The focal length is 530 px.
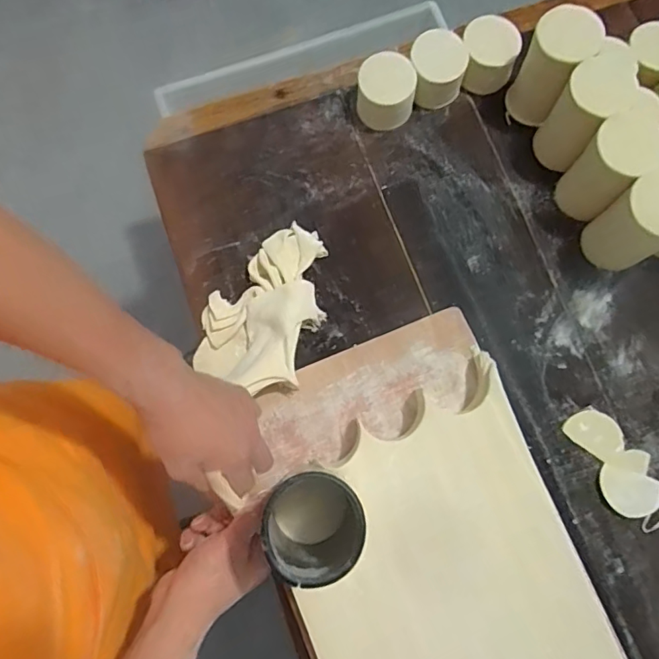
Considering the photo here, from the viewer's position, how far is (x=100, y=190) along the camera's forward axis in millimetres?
1538

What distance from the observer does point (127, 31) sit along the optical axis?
172.4 cm

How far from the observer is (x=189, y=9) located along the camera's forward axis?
5.653ft

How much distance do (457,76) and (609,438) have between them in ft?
1.543

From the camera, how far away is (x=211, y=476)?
464 millimetres

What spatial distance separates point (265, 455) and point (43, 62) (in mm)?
1761

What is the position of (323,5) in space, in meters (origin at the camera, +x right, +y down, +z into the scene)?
(-0.019, -1.053, 1.723)

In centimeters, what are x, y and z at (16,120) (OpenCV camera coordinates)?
(-97.4, -65.1, 165.0)

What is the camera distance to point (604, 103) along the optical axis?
22.51 inches

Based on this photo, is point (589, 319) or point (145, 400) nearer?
point (145, 400)

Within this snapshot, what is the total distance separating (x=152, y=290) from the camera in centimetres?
151.1

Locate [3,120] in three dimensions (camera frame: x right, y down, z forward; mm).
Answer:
(-1007, -646, 1639)

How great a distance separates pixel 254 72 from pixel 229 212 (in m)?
0.378

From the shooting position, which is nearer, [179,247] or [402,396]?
[402,396]

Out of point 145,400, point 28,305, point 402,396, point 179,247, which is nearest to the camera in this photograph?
point 28,305

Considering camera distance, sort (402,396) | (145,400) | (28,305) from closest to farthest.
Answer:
(28,305)
(145,400)
(402,396)

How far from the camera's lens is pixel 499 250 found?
0.659 meters

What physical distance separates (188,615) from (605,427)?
48.6cm

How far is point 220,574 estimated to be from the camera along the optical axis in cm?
46.8

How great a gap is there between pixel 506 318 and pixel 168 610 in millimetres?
471

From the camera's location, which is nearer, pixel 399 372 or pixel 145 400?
pixel 145 400

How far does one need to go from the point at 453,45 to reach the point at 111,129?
1.280m

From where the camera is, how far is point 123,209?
1.515 meters
